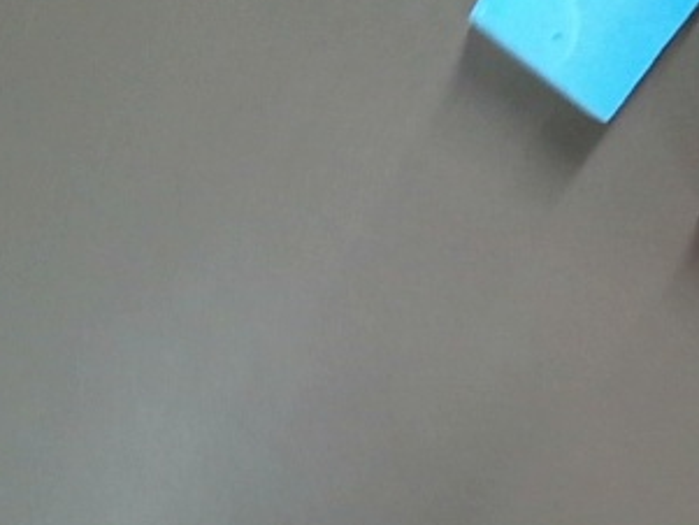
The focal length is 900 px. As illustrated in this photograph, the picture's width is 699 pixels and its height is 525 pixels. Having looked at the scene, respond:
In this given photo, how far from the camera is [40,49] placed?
1.304 feet

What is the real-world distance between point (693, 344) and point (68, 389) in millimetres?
282

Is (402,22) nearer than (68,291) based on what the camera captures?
Yes

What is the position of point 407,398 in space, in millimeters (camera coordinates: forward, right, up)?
(403, 26, -61)

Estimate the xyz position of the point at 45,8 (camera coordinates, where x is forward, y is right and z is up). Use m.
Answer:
(0.394, -0.118, 0.099)

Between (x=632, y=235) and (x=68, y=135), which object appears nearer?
(x=632, y=235)

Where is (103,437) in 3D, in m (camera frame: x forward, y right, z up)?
(0.430, -0.113, -0.082)

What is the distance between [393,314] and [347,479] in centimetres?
8.3

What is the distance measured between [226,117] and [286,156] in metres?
0.029

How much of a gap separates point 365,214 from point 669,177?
128 mm

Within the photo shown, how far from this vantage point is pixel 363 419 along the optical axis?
1.339 ft

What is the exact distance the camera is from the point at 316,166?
0.389m

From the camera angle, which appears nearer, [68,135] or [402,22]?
[402,22]

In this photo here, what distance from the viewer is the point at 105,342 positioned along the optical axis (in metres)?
0.419

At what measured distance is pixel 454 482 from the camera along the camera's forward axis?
0.408 meters

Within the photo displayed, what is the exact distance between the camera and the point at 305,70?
0.382 metres

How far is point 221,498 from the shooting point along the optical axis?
0.427 m

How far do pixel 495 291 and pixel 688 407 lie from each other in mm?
102

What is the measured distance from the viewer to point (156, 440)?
0.425 metres

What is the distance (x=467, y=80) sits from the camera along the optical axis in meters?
0.372

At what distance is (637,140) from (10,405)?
11.95 inches
